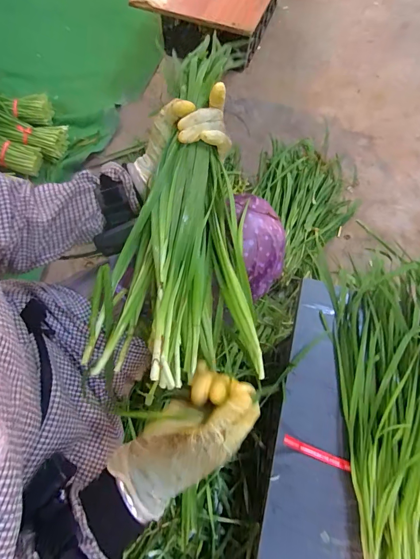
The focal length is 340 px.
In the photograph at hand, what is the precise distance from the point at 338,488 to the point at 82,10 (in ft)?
5.69

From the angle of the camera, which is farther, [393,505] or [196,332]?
[393,505]

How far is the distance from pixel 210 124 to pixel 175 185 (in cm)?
8.9

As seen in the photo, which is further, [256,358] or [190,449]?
[256,358]

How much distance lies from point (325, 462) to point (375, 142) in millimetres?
974

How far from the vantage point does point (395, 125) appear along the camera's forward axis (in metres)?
1.12

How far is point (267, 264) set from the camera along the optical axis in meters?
0.45

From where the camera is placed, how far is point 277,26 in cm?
127.0

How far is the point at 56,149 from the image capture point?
3.251 feet

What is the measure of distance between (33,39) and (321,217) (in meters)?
1.30

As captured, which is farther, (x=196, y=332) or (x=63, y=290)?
(x=63, y=290)

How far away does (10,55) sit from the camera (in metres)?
1.20

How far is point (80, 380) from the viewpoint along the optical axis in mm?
429

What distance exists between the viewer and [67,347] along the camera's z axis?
44.0cm

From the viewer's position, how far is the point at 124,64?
118.0cm

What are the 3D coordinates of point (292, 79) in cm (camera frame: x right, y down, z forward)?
(28.2, -72.0, 118.4)

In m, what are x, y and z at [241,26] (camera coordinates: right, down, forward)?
(0.086, -0.756, 0.960)

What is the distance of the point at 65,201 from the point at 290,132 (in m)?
0.95

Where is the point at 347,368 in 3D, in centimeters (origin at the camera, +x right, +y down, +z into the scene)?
(20.5, 12.9, 56.5)

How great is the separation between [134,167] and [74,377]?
0.895ft

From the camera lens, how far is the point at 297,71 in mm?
1198

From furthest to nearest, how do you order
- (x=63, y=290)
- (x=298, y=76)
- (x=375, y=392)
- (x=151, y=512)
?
(x=298, y=76) → (x=375, y=392) → (x=63, y=290) → (x=151, y=512)

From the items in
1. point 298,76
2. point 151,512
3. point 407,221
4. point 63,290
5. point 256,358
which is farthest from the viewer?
point 298,76
